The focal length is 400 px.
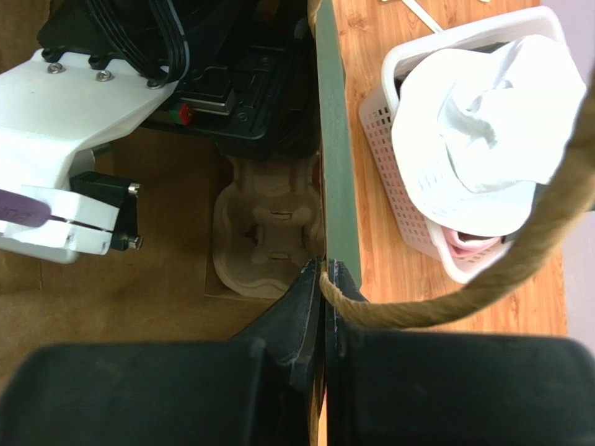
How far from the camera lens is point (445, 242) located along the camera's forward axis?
1.352 feet

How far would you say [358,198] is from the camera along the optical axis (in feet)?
1.615

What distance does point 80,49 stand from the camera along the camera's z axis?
157 millimetres

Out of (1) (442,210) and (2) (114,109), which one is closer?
(2) (114,109)

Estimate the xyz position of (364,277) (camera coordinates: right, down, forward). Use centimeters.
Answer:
(8.4, 6.7, 49.3)

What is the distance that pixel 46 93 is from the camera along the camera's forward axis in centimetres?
14.4

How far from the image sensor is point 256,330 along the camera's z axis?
0.084m

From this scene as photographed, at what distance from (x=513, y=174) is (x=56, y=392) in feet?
1.194

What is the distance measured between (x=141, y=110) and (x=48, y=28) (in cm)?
6.1

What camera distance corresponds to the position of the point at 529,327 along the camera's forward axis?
64.9cm

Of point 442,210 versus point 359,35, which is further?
point 359,35

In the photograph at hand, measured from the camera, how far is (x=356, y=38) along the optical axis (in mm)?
495

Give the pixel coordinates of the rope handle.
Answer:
(527,251)

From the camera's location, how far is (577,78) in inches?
15.69

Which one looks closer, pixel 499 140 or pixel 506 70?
pixel 499 140

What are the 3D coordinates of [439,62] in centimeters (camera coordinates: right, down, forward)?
(15.8, -17.7, 43.0)

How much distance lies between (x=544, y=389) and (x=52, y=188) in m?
0.127

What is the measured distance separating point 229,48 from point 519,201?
14.43 inches
